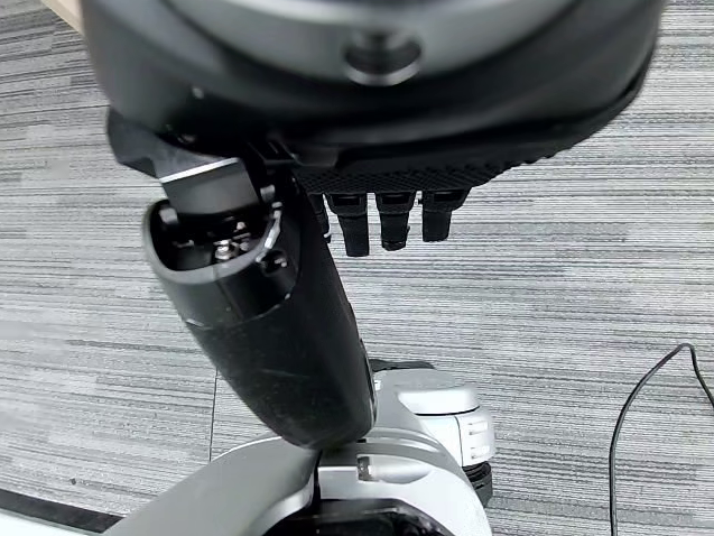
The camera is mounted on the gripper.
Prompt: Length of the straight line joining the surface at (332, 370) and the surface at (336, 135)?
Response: 2.0 in

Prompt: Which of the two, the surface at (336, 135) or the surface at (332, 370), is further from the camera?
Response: the surface at (332, 370)

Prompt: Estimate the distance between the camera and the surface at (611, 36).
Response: 1.8 in

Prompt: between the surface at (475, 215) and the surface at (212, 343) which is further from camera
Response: the surface at (475, 215)

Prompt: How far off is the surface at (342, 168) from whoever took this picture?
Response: 2.7 in

